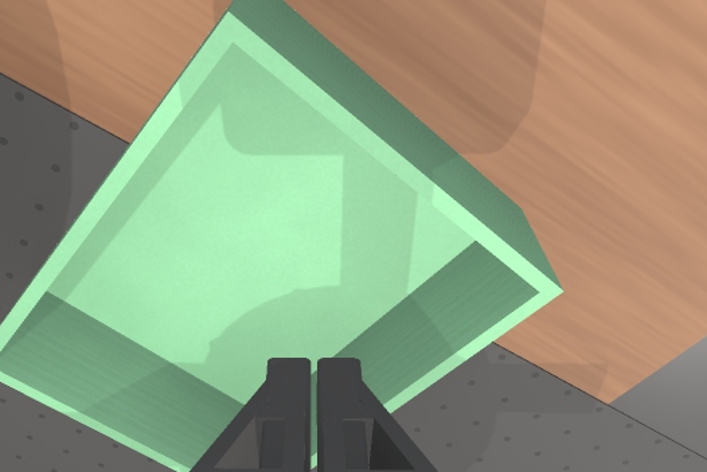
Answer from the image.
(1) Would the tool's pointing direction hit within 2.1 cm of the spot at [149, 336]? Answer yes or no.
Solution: No.
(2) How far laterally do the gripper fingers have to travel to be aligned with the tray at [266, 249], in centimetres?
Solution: About 1.1 cm to the left, I think.
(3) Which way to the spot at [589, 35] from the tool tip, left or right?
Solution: Should be right.
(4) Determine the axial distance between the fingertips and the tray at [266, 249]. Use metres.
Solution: 0.038 m or so.
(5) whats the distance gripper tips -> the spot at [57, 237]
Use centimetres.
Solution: Estimated at 7.5 cm.
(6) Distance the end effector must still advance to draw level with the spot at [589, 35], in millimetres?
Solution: 43 mm more.
